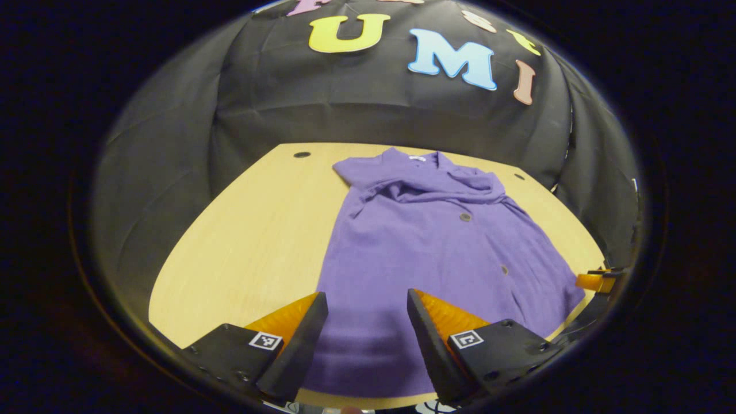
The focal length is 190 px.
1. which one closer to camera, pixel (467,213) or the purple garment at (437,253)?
The purple garment at (437,253)
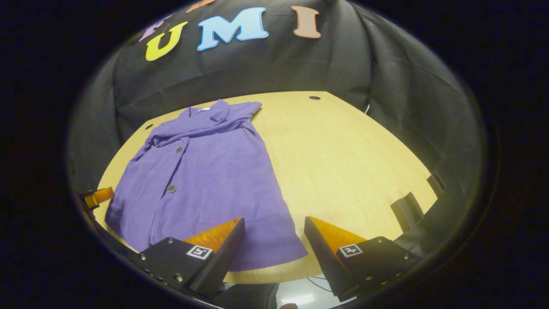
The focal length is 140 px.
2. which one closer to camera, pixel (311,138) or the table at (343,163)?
The table at (343,163)
